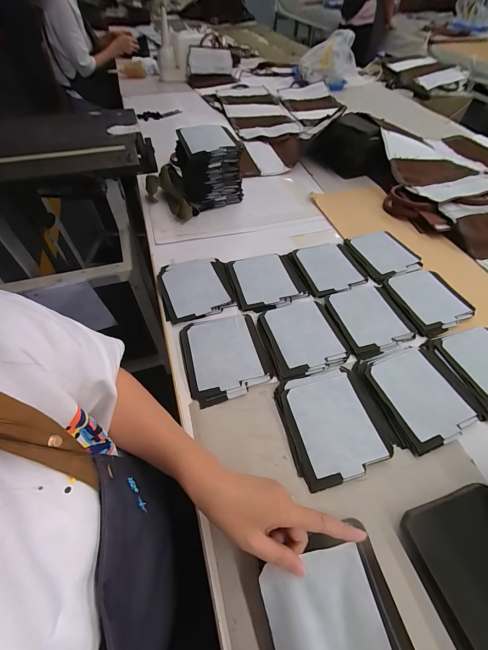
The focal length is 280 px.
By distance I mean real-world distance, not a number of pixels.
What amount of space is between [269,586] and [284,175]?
0.935 metres

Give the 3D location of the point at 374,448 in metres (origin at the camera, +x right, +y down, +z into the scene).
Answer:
(0.181, 0.171, 0.392)

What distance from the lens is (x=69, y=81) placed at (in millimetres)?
1352

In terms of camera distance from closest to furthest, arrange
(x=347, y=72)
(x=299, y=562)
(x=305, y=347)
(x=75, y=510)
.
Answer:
(x=75, y=510) < (x=299, y=562) < (x=305, y=347) < (x=347, y=72)

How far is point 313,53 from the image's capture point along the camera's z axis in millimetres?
1276

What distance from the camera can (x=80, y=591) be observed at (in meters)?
0.200

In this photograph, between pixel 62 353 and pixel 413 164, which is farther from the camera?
pixel 413 164

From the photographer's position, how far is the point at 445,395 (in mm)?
439

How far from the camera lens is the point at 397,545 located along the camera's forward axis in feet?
1.104

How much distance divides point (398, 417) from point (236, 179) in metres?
0.636

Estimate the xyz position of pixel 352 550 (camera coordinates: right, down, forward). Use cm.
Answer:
(11.2, 23.3, 29.2)

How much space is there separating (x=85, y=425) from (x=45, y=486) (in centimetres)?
6.2

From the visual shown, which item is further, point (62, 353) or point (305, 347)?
point (305, 347)

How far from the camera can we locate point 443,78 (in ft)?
4.364

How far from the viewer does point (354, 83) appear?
1.369 metres

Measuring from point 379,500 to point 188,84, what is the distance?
4.934 feet

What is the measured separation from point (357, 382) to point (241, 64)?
1697mm

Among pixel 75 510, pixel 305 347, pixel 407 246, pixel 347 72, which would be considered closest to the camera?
pixel 75 510

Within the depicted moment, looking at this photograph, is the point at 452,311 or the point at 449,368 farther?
the point at 452,311

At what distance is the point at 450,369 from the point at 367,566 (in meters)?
0.323

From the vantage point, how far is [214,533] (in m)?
0.334

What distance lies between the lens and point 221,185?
701 mm

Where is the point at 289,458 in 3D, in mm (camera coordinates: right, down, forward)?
(63, 185, 391)
